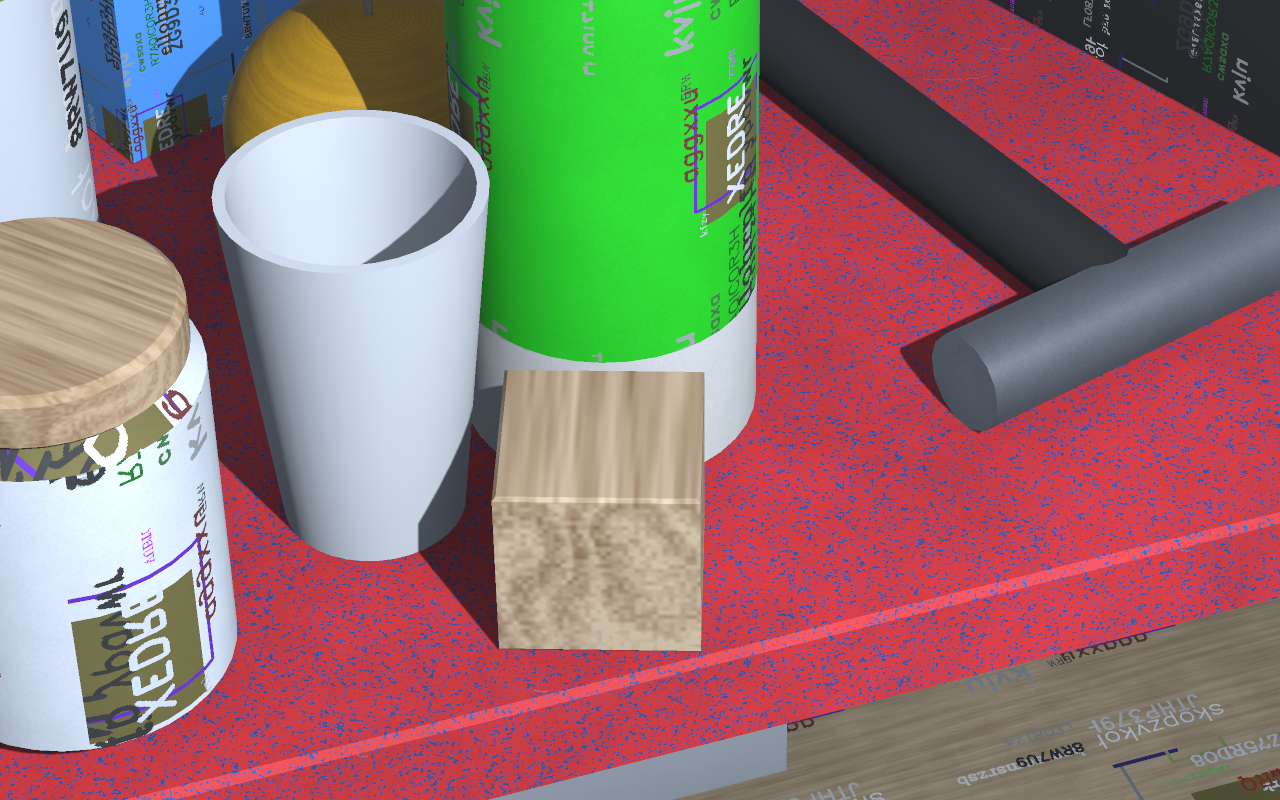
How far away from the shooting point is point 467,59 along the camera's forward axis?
33.55 inches

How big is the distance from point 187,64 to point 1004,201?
23.5 centimetres

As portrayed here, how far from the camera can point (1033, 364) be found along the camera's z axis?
0.917 meters

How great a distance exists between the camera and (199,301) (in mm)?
975

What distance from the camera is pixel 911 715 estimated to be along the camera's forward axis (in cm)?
209.2

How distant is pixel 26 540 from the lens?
31.24 inches

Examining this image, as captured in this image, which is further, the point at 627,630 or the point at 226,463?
the point at 226,463

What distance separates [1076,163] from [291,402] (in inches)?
10.60

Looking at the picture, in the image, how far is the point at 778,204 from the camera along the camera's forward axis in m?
1.006

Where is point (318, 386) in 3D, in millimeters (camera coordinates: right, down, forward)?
(-76, -3, 852)

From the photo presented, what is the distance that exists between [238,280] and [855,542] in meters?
0.169

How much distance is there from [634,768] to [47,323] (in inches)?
49.19

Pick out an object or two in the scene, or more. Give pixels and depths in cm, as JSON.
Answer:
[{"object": "cube", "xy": [600, 510], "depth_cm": 83.8}]

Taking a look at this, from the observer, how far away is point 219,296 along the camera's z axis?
3.206 feet

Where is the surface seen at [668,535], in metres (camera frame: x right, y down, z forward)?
(0.007, 0.032, 0.842)

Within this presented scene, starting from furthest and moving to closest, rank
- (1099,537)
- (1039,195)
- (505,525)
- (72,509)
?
(1039,195)
(1099,537)
(505,525)
(72,509)

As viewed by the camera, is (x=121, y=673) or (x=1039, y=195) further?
(x=1039, y=195)

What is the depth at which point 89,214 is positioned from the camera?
37.07 inches
